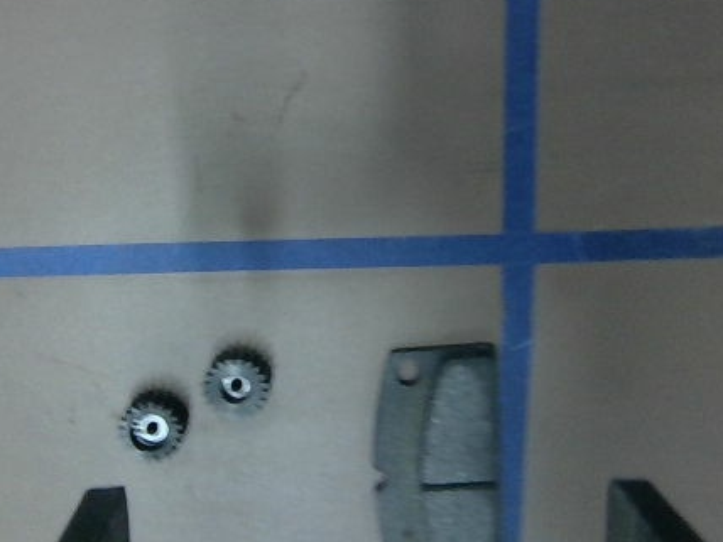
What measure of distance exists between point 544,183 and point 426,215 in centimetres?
3.8

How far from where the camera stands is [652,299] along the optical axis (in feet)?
0.843

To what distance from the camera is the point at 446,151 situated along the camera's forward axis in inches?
9.58

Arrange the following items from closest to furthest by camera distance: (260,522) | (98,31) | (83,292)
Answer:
(98,31) < (83,292) < (260,522)

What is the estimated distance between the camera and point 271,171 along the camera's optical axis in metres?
0.243

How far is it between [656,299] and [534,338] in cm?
4.0

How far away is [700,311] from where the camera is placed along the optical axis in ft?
0.848

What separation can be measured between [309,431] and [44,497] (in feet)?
0.315

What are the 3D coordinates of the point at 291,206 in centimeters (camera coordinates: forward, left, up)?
(24.6, 2.2, 2.0)

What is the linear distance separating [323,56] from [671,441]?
169 mm

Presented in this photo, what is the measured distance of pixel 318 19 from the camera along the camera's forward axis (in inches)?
9.13

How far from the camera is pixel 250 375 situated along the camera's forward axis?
0.853ft

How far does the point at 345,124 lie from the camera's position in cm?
24.0

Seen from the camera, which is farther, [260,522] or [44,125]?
[260,522]

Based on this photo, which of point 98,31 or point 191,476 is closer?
point 98,31

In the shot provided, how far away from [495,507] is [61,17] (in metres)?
0.208

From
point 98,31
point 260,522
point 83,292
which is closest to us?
point 98,31

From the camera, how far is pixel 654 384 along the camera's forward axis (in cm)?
26.4

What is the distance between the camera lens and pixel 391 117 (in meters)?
0.240

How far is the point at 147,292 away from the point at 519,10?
14.6cm

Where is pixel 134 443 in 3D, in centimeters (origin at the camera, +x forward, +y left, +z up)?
(25.8, 7.5, -5.7)

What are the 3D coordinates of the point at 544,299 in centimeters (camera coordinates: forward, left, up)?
(25.6, -5.8, -0.9)
